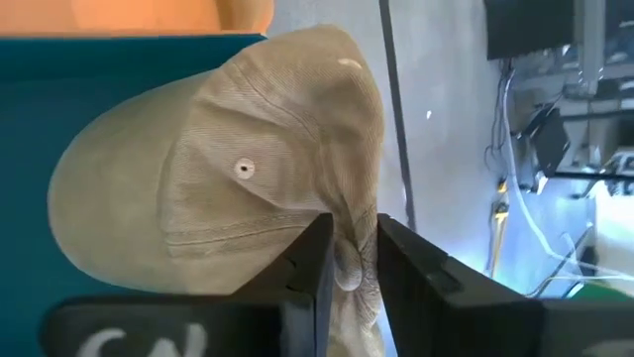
Input: Give the horizontal offset in the image from the fingertips to the tan cap at (x=219, y=170). Answer in a sentence.
Output: The side offset from the fingertips to the tan cap at (x=219, y=170) works out to 45 millimeters left.
Input: gripper cam: up or down to line up with the tan cap at (x=219, y=170)? Answer in a sentence.
Output: Seen from the hand camera, aiming at the tan cap at (x=219, y=170) calls for a shift up.
Input: In gripper-forward terms, how far away is the tan cap at (x=219, y=170) from the tips? Answer in a sentence.
Output: The approach depth from the fingertips to the tan cap at (x=219, y=170) is about 13 millimeters.
